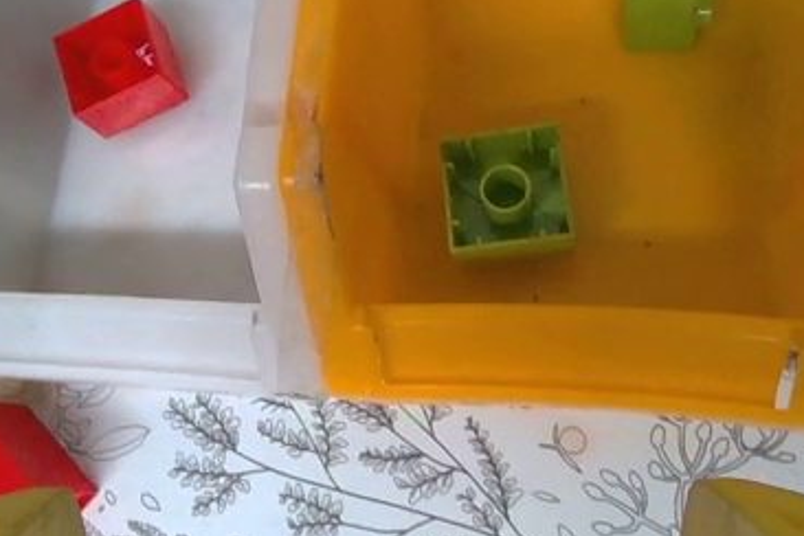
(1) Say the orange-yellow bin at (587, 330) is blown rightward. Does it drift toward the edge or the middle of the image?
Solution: The edge.
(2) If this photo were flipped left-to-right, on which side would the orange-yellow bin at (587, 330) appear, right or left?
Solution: Left.
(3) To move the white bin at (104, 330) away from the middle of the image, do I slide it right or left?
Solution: Left.
